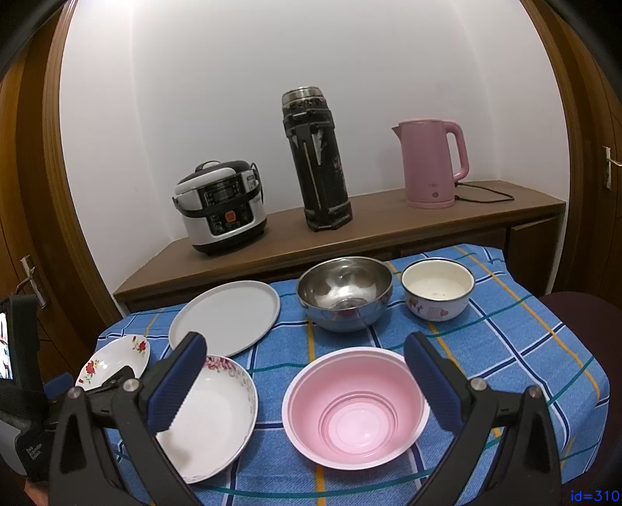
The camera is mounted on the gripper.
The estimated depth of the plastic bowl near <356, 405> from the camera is 0.201 m.
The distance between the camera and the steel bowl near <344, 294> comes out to 0.350 m.
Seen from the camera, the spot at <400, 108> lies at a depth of 0.669 m.
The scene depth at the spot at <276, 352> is 0.291 m.
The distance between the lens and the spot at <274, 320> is 0.343 m.
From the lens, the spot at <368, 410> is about 0.192 m away.
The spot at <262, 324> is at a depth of 0.354 m.
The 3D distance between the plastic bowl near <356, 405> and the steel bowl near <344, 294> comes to 0.177 m.
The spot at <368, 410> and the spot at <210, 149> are 0.865 m apart.
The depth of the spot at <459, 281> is 0.294 m.
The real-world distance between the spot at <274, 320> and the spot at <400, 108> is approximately 0.826 m.
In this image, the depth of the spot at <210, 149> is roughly 0.730 m.
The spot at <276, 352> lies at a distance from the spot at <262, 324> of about 0.072 m.
